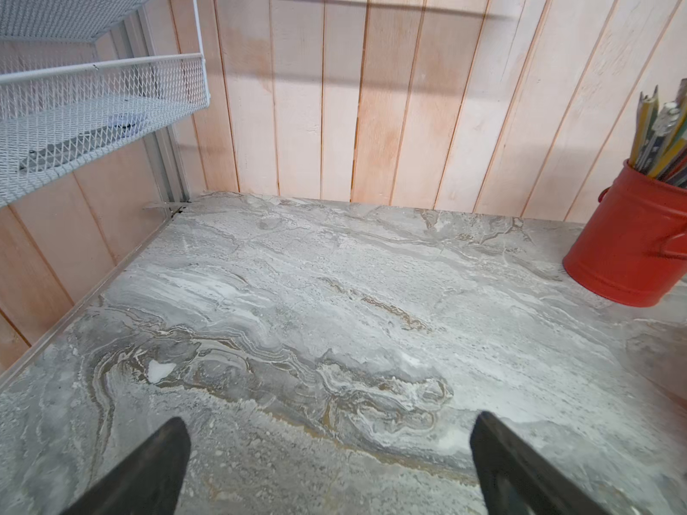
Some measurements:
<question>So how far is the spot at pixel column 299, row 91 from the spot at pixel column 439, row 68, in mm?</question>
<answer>189</answer>
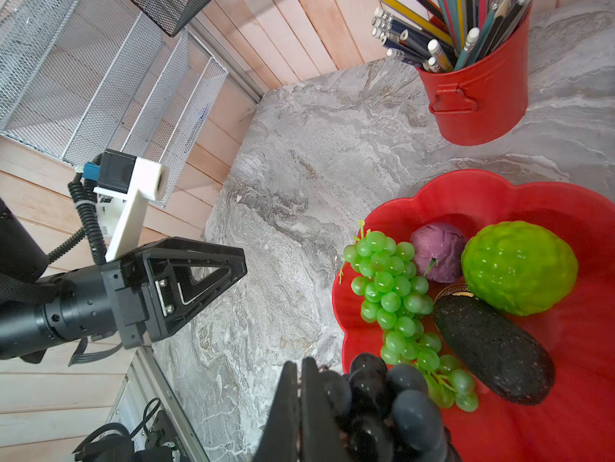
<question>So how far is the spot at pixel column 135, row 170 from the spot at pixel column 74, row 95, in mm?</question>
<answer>422</answer>
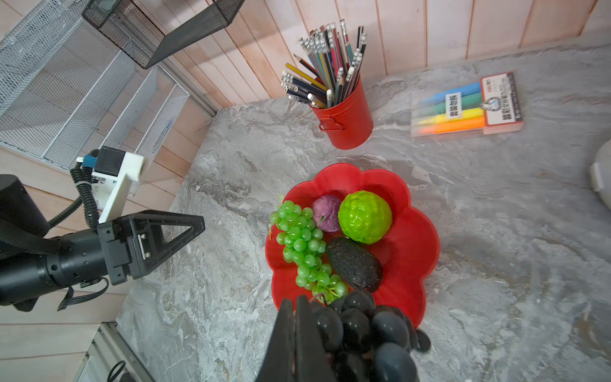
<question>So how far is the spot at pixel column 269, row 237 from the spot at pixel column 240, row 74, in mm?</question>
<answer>496</answer>
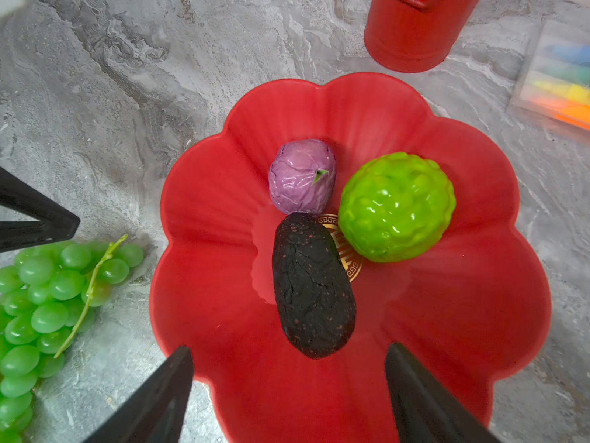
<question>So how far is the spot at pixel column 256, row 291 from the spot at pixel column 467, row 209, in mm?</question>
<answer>172</answer>
